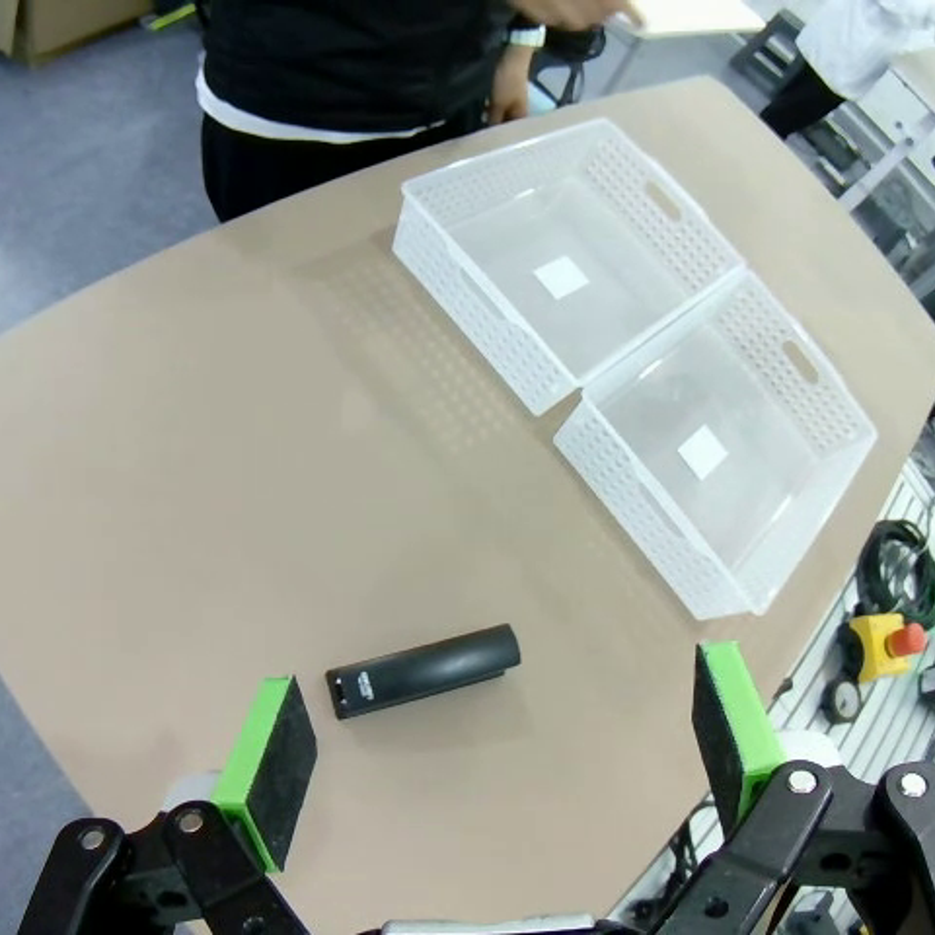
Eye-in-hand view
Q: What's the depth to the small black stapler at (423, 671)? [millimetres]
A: 416
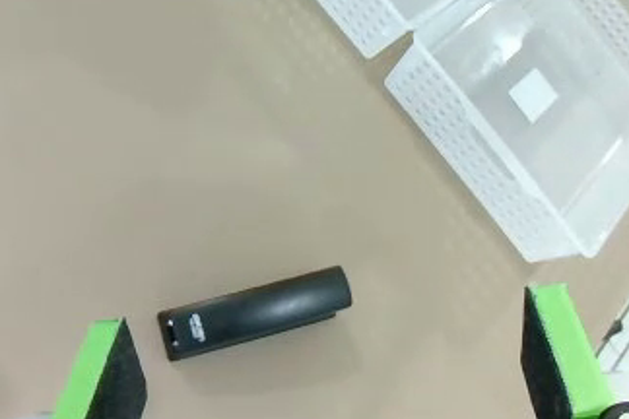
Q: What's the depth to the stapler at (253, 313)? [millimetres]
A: 416
